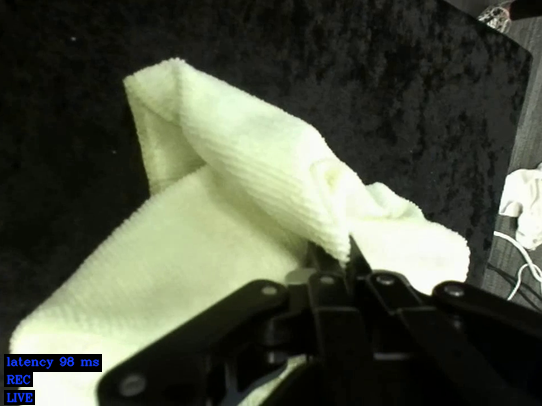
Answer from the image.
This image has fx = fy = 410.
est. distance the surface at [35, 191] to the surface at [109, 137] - 4 cm.
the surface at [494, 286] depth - 175 cm.
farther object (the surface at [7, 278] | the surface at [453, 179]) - The surface at [453, 179].
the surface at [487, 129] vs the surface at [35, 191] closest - The surface at [35, 191].
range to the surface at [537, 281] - 185 cm.
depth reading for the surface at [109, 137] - 18 cm.
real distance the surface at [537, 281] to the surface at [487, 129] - 193 cm.
